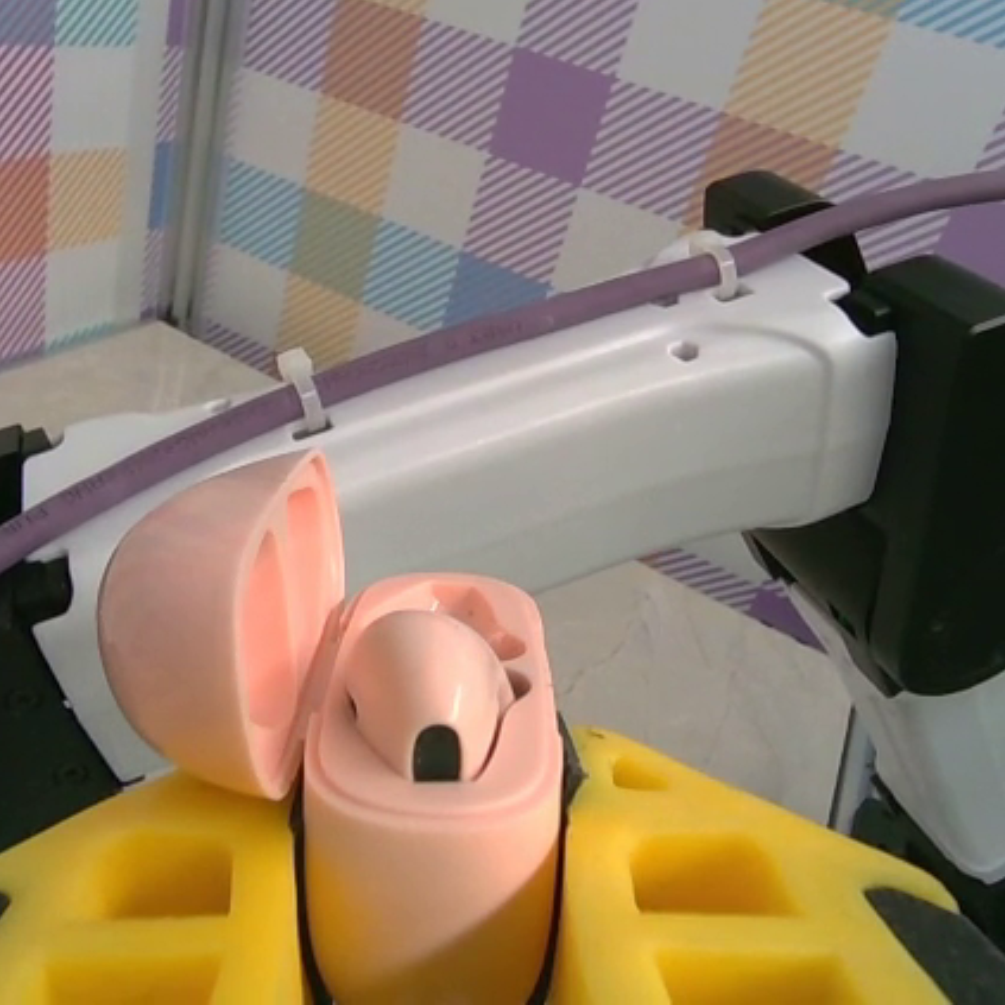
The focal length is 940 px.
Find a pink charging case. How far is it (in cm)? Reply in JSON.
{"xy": [421, 830], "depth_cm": 6.2}
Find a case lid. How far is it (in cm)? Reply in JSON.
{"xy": [215, 626], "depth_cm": 6.4}
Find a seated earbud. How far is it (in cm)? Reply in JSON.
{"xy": [428, 697], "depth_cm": 6.7}
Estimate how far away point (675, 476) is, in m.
0.198
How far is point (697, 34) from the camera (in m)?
0.687
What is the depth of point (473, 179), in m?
0.811
